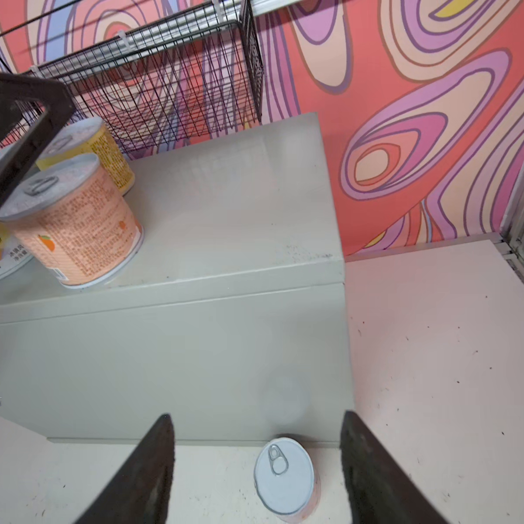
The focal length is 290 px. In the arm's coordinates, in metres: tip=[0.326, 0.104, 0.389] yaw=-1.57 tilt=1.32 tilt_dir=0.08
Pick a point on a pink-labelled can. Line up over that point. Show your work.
Pink-labelled can: at (285, 476)
Spot straight below the gripper: below the image
Error right in the image ≈ -0.044 m
Error up in the image ≈ 0.064 m
Image right, in the arm's axes = (cos(yaw), sin(yaw)) = (cos(-1.57), sin(-1.57)) = (0.001, -1.000)
Image up, in the arm's axes = (-sin(yaw), cos(yaw)) = (1.000, 0.001)
Move = error right × image right + error up × image up = -0.044 × (0.001, -1.000) + 0.064 × (1.000, 0.001) = (0.064, 0.044) m
Target = tip + move = (0.326, 0.104) + (0.064, 0.044) = (0.390, 0.148) m
Length of the move = √(0.064² + 0.044²) = 0.078 m
Already lined up (within 0.02 m)? 0.078 ≥ 0.02, so no
